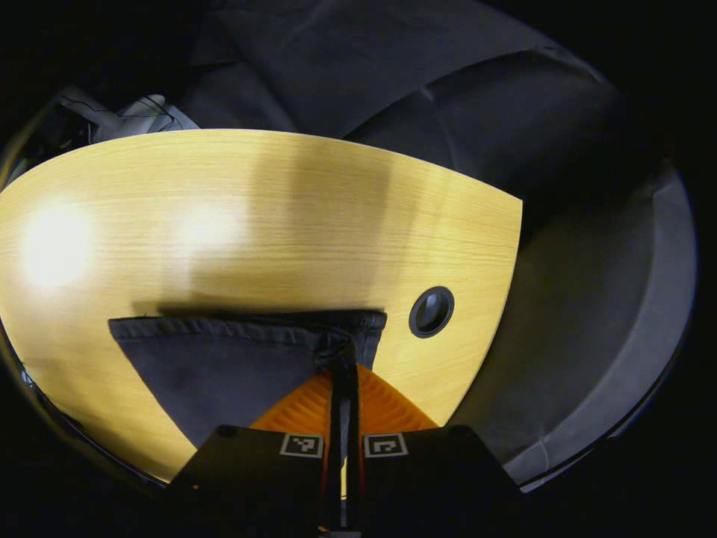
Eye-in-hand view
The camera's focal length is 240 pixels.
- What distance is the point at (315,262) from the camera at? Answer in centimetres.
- 16.1 centimetres
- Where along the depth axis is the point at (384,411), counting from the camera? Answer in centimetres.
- 8.9 centimetres
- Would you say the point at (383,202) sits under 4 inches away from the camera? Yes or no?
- no
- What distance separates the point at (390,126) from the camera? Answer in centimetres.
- 42.0 centimetres
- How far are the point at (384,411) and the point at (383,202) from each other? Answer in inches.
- 6.0 inches
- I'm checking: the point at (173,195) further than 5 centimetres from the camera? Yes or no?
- yes
